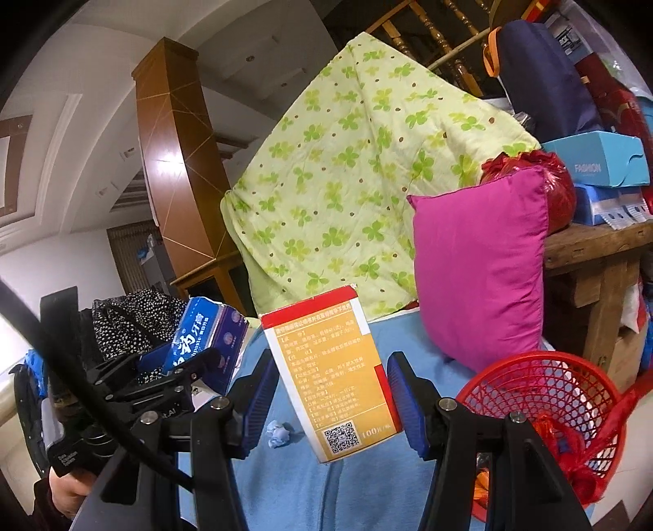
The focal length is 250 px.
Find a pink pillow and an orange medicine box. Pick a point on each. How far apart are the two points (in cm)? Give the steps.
Pink pillow: pixel (481, 265), depth ≈ 32.9 cm
Orange medicine box: pixel (333, 377), depth ≈ 11.0 cm
Difference across the image ≈ 23.9 cm
Depth difference = 32.9 − 11.0 = 21.9 cm
Total distance = √(difference across the image² + depth difference²) = √(23.9² + 21.9²) = 32.4 cm
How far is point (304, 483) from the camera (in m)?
0.331
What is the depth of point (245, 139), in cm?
340.0
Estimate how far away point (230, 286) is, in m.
1.242
